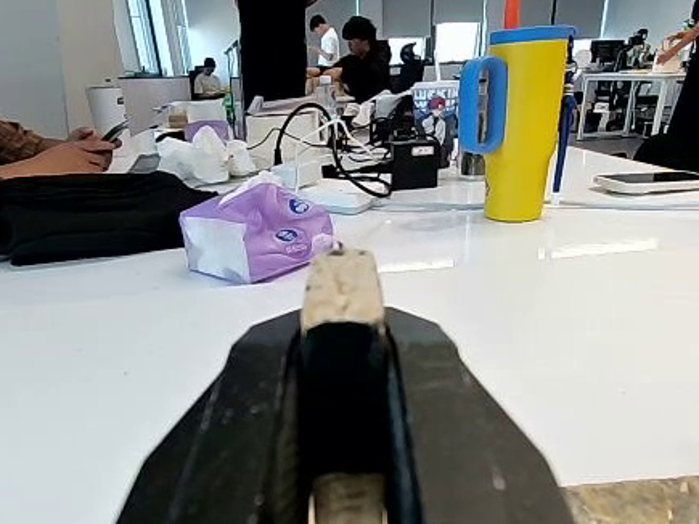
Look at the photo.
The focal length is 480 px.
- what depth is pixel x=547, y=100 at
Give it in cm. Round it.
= 53
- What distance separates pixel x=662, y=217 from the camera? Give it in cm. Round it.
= 52
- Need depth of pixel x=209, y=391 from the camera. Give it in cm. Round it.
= 7
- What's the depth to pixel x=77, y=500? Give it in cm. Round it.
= 20
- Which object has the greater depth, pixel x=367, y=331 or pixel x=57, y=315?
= pixel x=57, y=315
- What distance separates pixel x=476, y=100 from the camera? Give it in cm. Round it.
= 54
